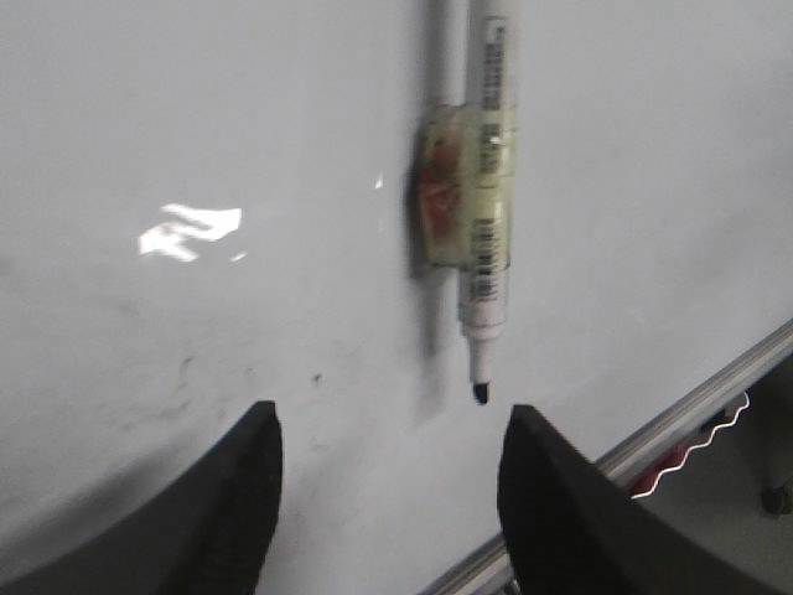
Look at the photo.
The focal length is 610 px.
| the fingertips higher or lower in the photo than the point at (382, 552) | higher |
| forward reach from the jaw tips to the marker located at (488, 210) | 61 millimetres |
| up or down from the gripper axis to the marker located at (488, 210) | up |
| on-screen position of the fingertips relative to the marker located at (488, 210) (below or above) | below |
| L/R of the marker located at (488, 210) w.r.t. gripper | right |
